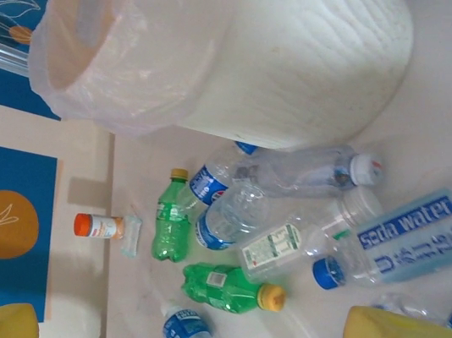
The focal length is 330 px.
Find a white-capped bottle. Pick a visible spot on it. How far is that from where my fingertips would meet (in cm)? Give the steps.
Where the fingertips would meet: pixel (191, 321), depth ≈ 9.4 cm
White-capped bottle: pixel (288, 247), depth ≈ 35.5 cm
Forward = object depth - fingertip depth = 35.5 - 9.4 = 26.1 cm
Right of the fingertips ≈ 10.7 cm
Down from the fingertips ≈ 1.4 cm
Straight-line distance = sqrt(forward^2 + right^2 + down^2) = sqrt(26.1^2 + 10.7^2 + 1.4^2) = 28.2 cm
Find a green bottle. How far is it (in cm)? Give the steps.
Pixel: (220, 286)
Edge pixels: (231, 311), (236, 267)
Size in pixels = sqrt((236 - 231)^2 + (311 - 267)^2) = 44 px
Real size ≈ 5.6 cm
Distance from the camera = focal length * real size / size in pixels = 330 * 5.6 / 44 = 42.0 cm
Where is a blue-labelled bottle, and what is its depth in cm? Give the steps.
Pixel: (410, 241)
Edge pixels: (378, 217), (403, 280)
Size in pixels = sqrt((403 - 378)^2 + (280 - 217)^2) = 68 px
Real size ≈ 5.6 cm
Distance from the camera = focal length * real size / size in pixels = 330 * 5.6 / 68 = 27.2 cm
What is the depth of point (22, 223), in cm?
79.3
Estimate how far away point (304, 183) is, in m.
0.37
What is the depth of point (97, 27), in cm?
37.3
